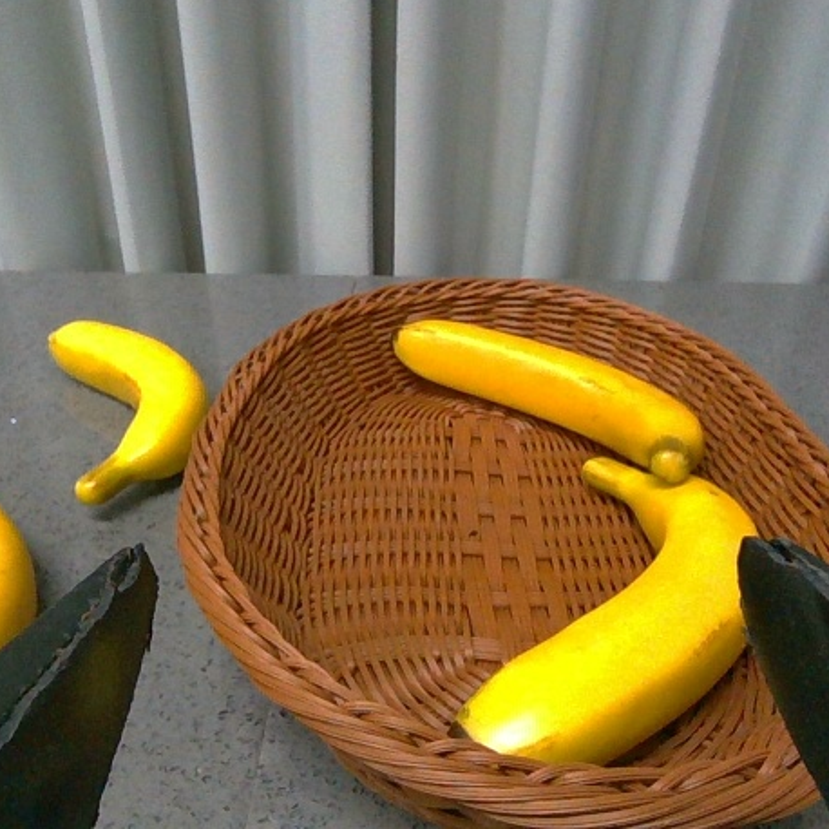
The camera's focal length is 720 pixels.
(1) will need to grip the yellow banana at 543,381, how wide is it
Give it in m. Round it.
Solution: Probably around 0.04 m.
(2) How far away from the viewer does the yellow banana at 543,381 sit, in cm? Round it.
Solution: 38 cm or so.
